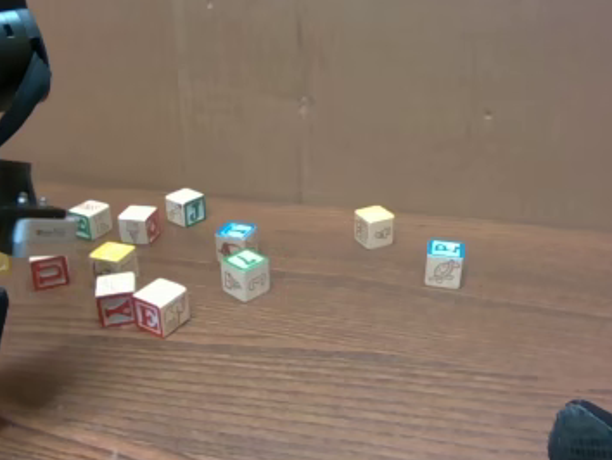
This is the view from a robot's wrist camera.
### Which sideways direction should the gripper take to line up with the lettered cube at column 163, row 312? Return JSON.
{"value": "left"}

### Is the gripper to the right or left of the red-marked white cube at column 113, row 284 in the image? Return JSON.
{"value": "right"}

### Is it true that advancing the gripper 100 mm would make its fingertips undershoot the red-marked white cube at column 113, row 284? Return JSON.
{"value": true}

